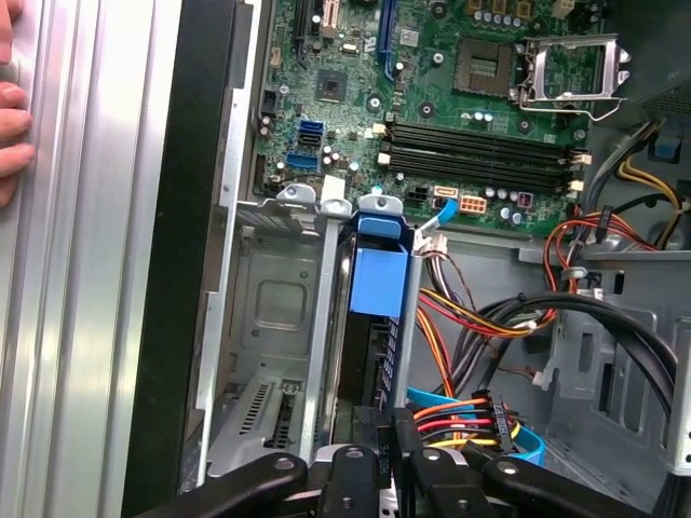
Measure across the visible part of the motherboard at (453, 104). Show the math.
Real size ≈ 24.9 cm
Endpoints: (265, 81), (588, 121)
Apparent size = sqrt((588 - 265)^2 + (121 - 81)^2) = 325 px
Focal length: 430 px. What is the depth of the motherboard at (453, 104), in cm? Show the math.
Depth = focal length * real size / apparent size = 430 * 24.9 / 325 = 32.9 cm
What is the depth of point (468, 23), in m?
0.33
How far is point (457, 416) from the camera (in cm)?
17.4
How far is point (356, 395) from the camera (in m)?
0.18
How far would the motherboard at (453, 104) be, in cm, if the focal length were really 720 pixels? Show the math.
Depth = focal length * real size / apparent size = 720 * 24.9 / 325 = 55.2 cm
